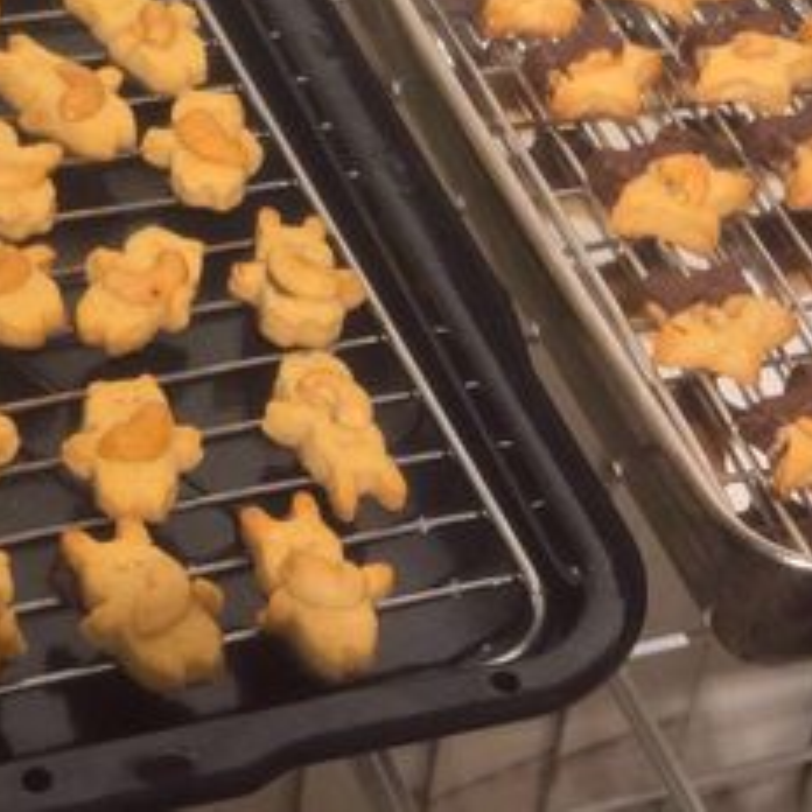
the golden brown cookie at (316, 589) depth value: 964 mm.
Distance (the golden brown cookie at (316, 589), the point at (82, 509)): 77 mm.
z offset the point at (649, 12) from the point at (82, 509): 193 mm.
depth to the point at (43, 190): 1080 mm.
